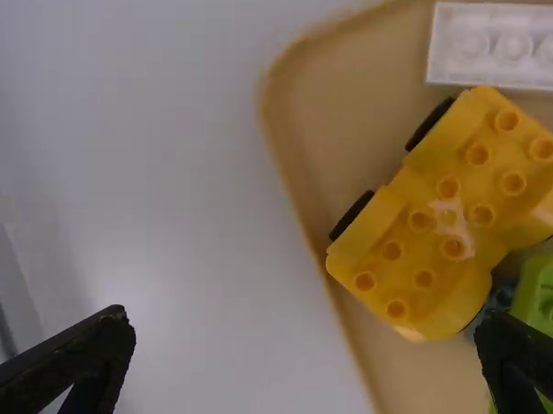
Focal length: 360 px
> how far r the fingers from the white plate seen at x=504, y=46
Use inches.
5.4
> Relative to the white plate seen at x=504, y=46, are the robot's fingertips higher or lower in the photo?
lower
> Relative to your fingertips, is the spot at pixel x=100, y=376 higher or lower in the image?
lower
